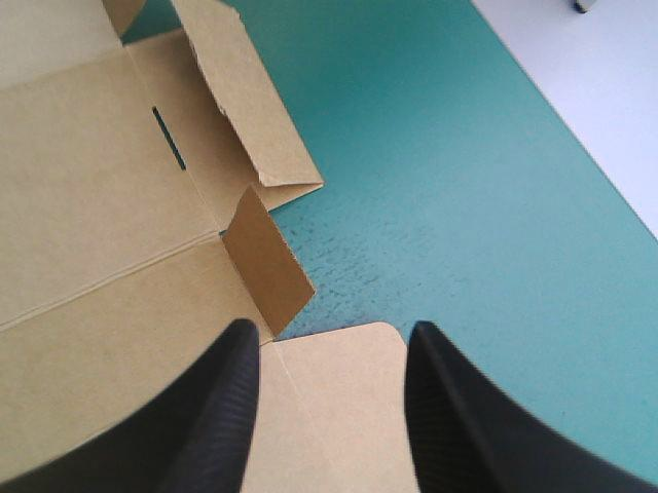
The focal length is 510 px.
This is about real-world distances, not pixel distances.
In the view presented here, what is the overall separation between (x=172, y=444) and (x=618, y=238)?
552 mm

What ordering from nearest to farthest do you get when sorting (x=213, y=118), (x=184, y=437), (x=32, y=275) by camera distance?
(x=184, y=437)
(x=32, y=275)
(x=213, y=118)

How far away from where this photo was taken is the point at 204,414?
0.079 metres

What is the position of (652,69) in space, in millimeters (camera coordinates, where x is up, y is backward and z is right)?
(189, -630, 399)

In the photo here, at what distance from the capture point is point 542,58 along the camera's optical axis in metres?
0.584

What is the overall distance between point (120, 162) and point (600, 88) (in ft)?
1.739

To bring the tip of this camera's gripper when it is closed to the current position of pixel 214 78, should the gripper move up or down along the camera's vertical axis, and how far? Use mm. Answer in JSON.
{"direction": "up", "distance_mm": 140}

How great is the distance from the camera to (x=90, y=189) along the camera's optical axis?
398mm

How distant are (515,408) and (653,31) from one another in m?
0.736

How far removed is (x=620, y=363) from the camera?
0.481 metres

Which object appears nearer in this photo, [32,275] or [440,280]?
[32,275]

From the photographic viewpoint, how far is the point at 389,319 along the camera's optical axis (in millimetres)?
432

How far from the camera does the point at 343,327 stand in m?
0.420

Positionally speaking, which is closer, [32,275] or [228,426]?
[228,426]

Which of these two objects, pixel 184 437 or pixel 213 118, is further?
pixel 213 118

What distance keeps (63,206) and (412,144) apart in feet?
1.005

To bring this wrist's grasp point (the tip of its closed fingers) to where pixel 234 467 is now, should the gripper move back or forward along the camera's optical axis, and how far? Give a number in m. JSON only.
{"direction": "back", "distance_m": 0.024}

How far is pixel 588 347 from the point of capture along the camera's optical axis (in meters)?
0.476

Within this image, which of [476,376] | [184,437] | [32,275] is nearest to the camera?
[184,437]

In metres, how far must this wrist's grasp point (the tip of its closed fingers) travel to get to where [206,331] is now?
0.289

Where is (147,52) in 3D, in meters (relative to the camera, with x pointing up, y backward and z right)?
(0.147, -0.442, -0.156)

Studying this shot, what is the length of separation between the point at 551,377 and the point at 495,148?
223 mm

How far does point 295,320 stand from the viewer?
16.19 inches

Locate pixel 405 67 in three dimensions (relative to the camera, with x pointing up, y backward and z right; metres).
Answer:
(0.156, -0.512, 0.078)

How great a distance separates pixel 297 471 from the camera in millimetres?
382

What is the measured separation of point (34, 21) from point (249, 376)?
43.9 cm

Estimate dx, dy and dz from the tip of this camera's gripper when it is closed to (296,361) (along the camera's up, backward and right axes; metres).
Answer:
(-0.078, -0.281, -0.026)
